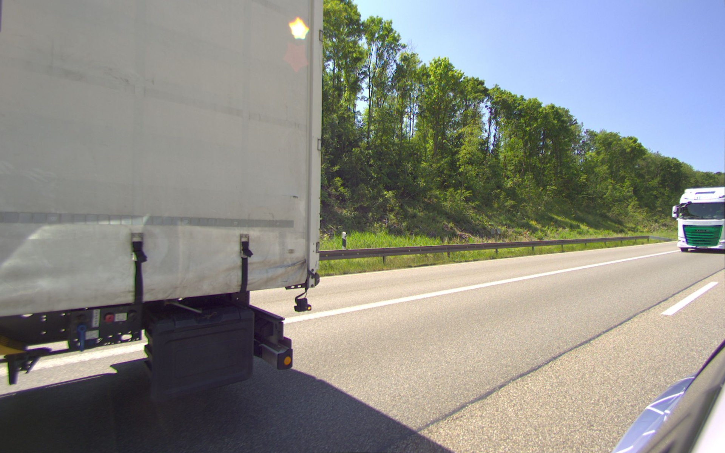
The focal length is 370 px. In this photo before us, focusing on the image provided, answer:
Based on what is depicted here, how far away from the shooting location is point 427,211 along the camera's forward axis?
1797 inches

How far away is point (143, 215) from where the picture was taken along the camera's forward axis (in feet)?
6.97

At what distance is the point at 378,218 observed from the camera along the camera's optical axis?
3686cm

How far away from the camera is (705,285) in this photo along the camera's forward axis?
31.1 ft

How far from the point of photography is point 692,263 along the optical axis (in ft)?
49.0

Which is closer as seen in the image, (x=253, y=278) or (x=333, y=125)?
(x=333, y=125)

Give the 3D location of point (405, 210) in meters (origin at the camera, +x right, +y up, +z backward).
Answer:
(5.19, 1.21, -40.65)

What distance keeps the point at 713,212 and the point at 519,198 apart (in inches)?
1648

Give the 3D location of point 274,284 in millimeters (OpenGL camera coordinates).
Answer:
(-2142, -1530, -9651)

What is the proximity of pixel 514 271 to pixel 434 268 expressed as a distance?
2661mm

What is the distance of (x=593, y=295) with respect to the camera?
809 centimetres

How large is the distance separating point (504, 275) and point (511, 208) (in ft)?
188

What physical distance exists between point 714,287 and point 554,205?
73.0 meters

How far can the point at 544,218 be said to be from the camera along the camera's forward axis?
6249 cm

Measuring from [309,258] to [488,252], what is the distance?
1075 cm

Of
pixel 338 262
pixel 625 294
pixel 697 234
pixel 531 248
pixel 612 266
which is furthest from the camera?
pixel 697 234

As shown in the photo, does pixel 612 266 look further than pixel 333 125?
Yes

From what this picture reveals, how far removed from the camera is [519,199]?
63.6 meters

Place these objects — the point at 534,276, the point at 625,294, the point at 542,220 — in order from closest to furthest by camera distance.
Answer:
1. the point at 625,294
2. the point at 534,276
3. the point at 542,220

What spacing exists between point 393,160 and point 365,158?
1016cm

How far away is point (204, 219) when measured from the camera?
2347mm

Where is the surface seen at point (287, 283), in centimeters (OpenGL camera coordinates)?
(-181, -153, -975)

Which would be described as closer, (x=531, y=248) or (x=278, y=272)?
(x=278, y=272)
